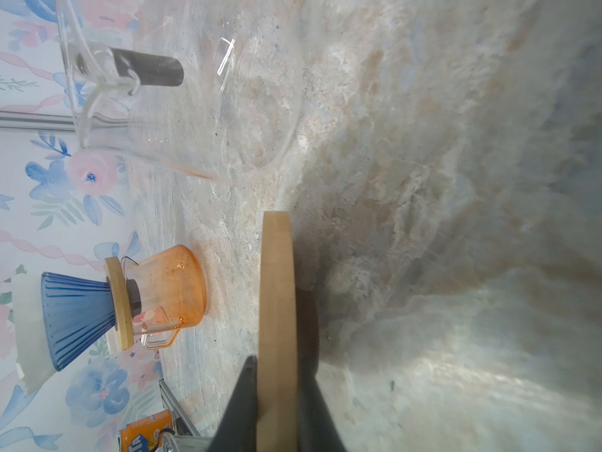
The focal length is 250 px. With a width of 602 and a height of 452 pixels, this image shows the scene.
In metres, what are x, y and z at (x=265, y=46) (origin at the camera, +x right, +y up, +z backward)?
(-0.025, 0.113, -0.169)

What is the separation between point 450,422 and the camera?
11.5 cm

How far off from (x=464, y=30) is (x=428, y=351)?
4.62 inches

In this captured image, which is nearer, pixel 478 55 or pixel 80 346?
pixel 478 55

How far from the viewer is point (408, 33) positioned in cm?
10.6

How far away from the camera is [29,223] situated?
22.63 inches

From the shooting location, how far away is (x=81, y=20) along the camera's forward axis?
41.2 cm

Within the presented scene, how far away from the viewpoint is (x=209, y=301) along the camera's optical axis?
1.027ft

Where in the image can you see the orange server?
[172, 289]

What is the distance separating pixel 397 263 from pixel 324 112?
8.4 centimetres

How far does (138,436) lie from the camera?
527mm

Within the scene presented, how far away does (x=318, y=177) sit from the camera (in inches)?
5.96

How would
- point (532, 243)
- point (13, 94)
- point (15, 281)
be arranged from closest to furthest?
1. point (532, 243)
2. point (15, 281)
3. point (13, 94)

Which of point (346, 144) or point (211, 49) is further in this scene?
point (211, 49)

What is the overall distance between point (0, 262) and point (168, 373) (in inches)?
18.44

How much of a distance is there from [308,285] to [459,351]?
3.40 inches

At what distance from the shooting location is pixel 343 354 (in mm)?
155

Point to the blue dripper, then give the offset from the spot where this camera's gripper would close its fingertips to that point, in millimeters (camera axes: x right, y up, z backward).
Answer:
(74,316), offset (-207, -32, -129)

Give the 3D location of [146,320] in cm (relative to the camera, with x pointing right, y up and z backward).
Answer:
(-17.6, -10.1, -27.0)
